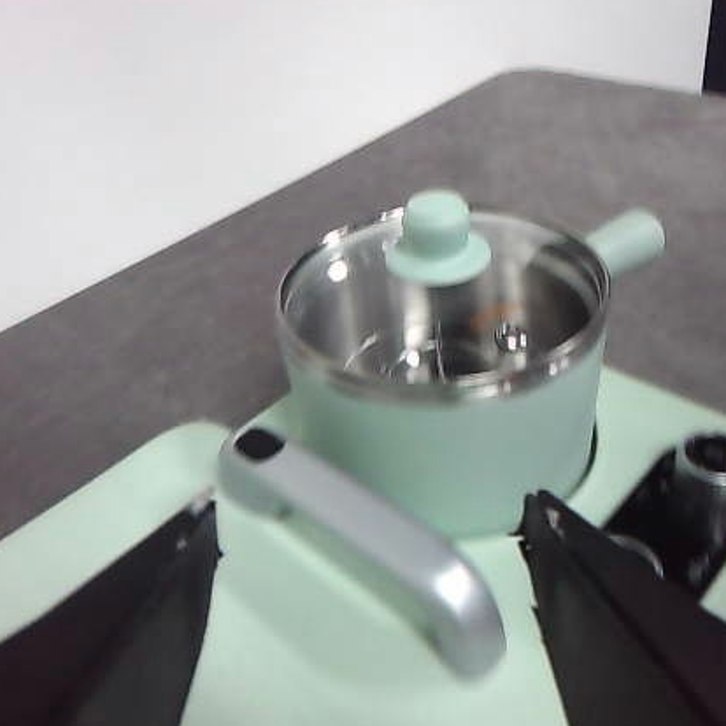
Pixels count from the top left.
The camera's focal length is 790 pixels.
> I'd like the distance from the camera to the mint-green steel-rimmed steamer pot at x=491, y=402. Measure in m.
Maybe 0.324 m.
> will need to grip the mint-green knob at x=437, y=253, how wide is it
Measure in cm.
Close to 4.3 cm.
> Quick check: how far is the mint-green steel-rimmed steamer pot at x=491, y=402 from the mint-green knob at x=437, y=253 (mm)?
About 76 mm apart.
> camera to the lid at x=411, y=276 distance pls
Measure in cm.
I'd estimate 36.4 cm.
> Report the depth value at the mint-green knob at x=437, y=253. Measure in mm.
It's about 360 mm away.
